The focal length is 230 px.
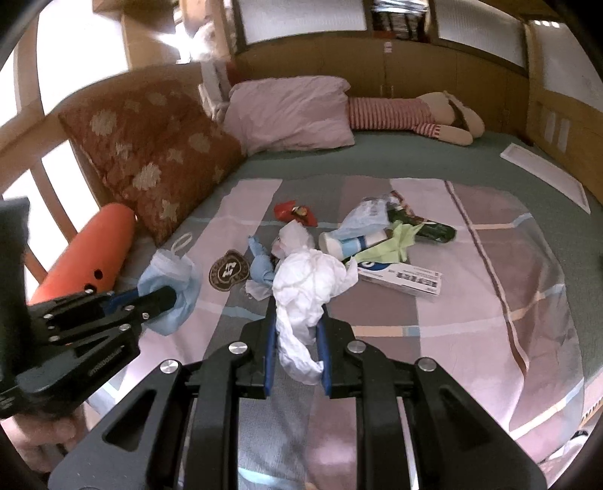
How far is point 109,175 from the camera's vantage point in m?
0.395

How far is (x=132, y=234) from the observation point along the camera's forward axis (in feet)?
1.452

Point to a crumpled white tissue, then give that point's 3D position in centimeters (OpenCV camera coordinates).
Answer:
(313, 283), at (0.7, 1.9, 11.3)

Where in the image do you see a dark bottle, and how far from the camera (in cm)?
(433, 228), 33.3 cm

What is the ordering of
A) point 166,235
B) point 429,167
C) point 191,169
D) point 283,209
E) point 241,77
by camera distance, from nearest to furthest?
point 283,209 → point 166,235 → point 191,169 → point 429,167 → point 241,77

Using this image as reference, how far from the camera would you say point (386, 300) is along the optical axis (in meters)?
0.294

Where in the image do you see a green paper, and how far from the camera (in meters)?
(392,245), 0.305 meters

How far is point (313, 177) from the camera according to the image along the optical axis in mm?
586

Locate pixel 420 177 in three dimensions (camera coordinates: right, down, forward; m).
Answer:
(0.316, -0.175, 0.528)

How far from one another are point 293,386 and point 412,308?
181 mm

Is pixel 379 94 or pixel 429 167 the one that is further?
pixel 379 94

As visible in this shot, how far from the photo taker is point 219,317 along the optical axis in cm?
30.8

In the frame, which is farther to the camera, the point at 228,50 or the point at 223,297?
the point at 228,50

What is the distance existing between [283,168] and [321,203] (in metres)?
0.237

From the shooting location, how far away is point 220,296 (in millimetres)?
338

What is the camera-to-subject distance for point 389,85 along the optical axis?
3.209ft

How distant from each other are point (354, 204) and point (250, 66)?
1168mm

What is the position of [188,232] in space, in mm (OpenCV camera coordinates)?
(-245, -28, 475)

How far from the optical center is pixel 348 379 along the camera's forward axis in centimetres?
6.5

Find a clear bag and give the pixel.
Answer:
[366,219]

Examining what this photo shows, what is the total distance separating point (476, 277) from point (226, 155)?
67.4cm
